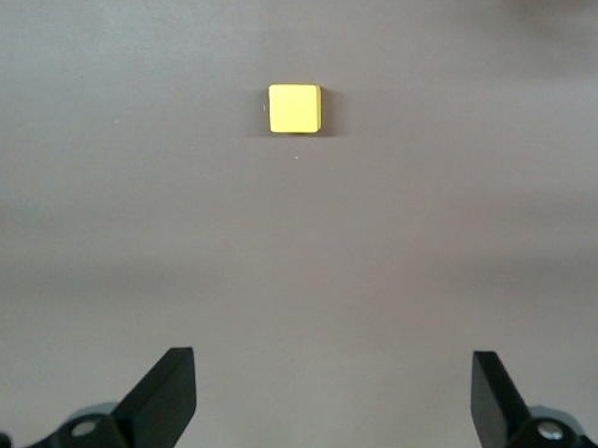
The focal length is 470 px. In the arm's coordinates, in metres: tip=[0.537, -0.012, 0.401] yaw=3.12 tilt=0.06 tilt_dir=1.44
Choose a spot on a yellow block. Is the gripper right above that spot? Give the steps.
Yellow block: pixel (294, 104)
Where the gripper would land: (358, 181)
Error right in the picture ≈ -0.065 m
Error up in the picture ≈ 0.091 m
Picture right, in the arm's axes = (cos(yaw), sin(yaw)) = (cos(3.12), sin(3.12)) = (-1.000, 0.022)
Picture up, in the arm's axes = (-sin(yaw), cos(yaw)) = (-0.022, -1.000)
Move = error right · picture right + error up · picture up = -0.065 · (-1.000, 0.022) + 0.091 · (-0.022, -1.000) = (0.063, -0.092) m
Target = tip + move = (0.537, -0.012) + (0.063, -0.092) = (0.600, -0.104) m
Distance to move = √(0.063² + (-0.092)²) = 0.112 m
Lined up (within 0.02 m)? 0.112 ≥ 0.02, so no
